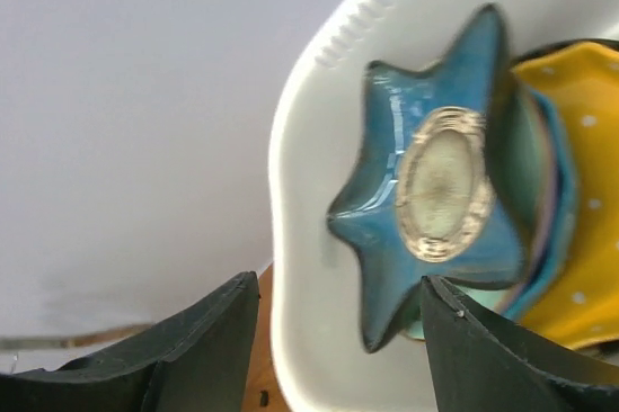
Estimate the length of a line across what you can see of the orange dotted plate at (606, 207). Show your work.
Physical size ≈ 16.9 cm
Endpoints: (601, 45), (611, 340)
Apparent size = √((611 − 601)² + (340 − 45)²) = 295 px
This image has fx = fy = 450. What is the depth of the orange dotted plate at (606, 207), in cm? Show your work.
Distance from the camera = focal length × physical size ÷ apparent size = 450 × 16.9 ÷ 295 = 25.8 cm
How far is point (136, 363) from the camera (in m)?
0.074
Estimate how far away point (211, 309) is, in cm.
10.7
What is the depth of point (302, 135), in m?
0.375
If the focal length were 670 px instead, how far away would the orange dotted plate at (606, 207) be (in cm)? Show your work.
Distance from the camera = focal length × physical size ÷ apparent size = 670 × 16.9 ÷ 295 = 38.4 cm
